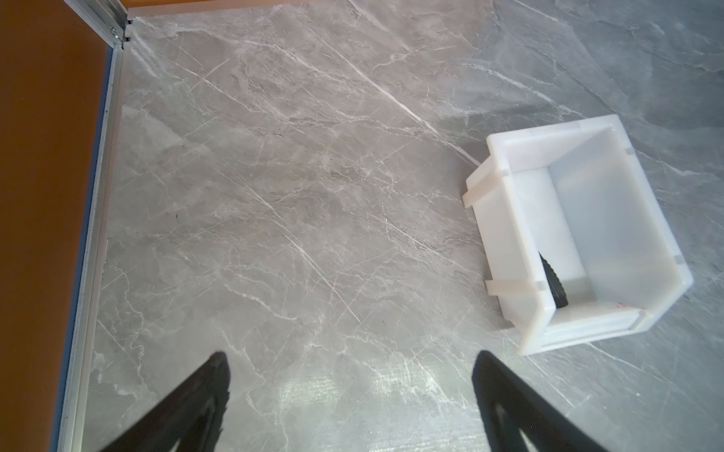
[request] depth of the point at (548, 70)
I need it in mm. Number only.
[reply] 332
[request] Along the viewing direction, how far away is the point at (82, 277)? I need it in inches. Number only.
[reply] 11.1
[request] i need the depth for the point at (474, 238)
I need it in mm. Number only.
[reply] 280
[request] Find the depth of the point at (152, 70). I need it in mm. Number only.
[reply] 339
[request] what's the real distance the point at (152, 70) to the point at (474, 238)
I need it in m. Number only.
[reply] 0.457
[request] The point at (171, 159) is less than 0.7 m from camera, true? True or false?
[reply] True.
